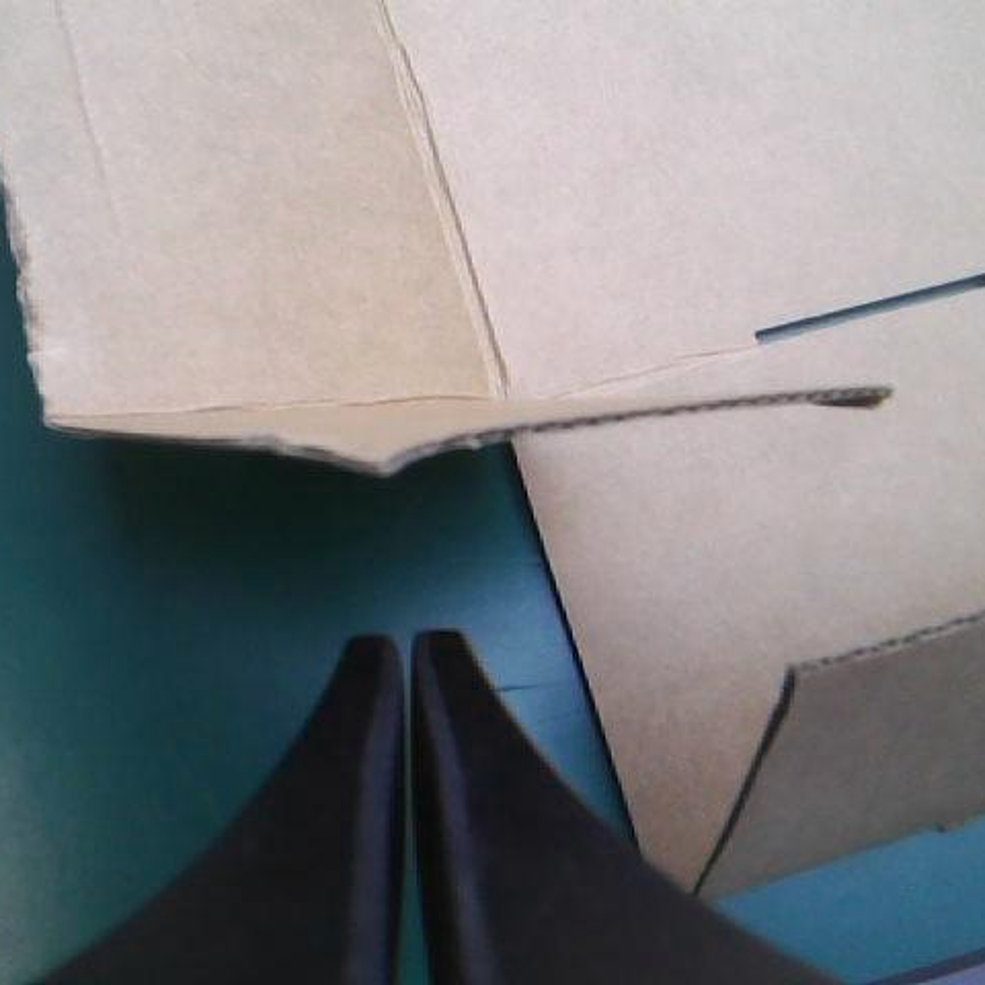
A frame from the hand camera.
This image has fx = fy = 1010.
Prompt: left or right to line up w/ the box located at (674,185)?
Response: Hmm, right.

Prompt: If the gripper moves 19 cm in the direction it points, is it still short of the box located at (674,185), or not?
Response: No.

